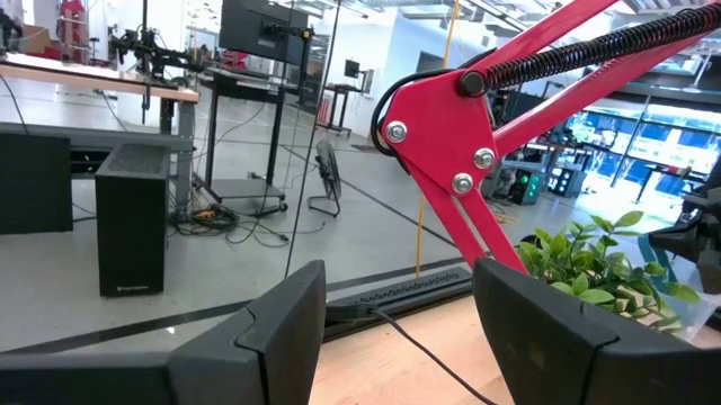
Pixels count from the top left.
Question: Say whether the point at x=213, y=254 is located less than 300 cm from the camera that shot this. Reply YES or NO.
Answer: YES.

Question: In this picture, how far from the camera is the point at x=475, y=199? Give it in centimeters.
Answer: 16.5 cm.

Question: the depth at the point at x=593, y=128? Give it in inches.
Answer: 179.9 in.

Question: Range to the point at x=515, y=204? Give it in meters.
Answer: 4.314 m.

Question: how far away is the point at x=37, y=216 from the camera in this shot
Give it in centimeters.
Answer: 180.3 cm.

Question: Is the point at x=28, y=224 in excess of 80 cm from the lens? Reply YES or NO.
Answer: YES.

